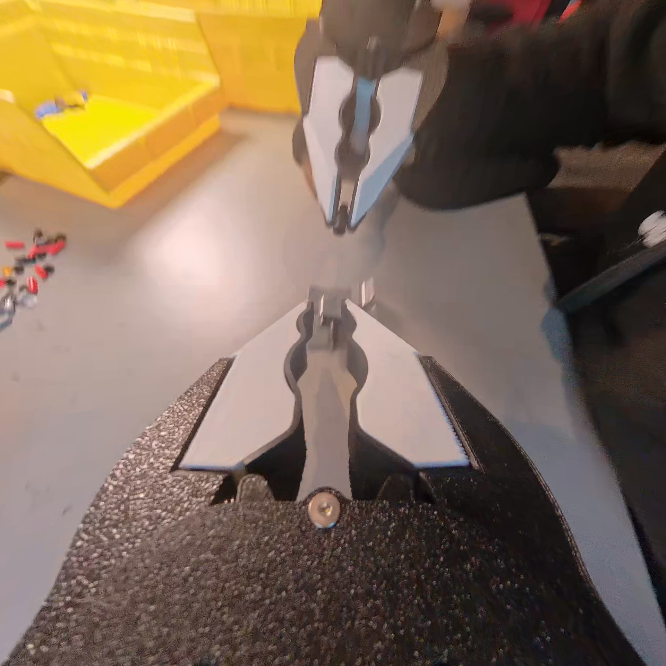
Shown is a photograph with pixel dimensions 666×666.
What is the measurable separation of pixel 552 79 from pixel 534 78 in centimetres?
1.7

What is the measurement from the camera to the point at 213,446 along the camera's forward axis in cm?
6.7

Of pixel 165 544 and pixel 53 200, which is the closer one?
pixel 165 544

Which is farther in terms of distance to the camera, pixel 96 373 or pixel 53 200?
pixel 53 200

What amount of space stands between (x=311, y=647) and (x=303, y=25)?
18.27 inches

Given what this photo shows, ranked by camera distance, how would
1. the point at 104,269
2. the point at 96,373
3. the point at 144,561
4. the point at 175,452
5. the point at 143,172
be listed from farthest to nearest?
the point at 143,172
the point at 104,269
the point at 96,373
the point at 175,452
the point at 144,561

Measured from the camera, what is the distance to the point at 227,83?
0.38 m

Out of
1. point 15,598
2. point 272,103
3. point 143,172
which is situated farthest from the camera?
point 272,103

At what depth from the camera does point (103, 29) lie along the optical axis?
1.118ft

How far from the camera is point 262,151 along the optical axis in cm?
34.9

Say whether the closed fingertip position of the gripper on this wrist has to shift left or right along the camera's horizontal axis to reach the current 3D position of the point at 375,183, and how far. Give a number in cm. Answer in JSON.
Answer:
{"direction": "right", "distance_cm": 2.4}

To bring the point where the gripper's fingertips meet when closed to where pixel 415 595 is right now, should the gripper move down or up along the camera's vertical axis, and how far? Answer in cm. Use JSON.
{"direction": "down", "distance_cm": 5.4}

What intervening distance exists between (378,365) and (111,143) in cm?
47.3

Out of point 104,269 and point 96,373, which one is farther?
point 104,269

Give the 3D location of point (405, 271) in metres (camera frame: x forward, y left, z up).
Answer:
(0.248, -0.065, 0.055)

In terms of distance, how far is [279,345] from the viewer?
0.10 meters

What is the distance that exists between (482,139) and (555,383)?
0.25 meters

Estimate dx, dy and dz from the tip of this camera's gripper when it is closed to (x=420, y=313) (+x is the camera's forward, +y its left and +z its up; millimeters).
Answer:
(73, -71, 1)

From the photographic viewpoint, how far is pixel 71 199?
0.30m

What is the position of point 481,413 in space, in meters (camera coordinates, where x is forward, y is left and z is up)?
(0.076, -0.041, -0.022)

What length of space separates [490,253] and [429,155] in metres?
0.13

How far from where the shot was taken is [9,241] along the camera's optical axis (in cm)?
27.4

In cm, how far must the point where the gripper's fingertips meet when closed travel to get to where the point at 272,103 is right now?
39.4

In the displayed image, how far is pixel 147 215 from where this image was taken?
0.956ft

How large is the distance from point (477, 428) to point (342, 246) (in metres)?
0.22

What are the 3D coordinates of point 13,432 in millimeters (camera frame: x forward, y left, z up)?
(184, 210, -65)

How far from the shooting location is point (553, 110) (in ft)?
0.89
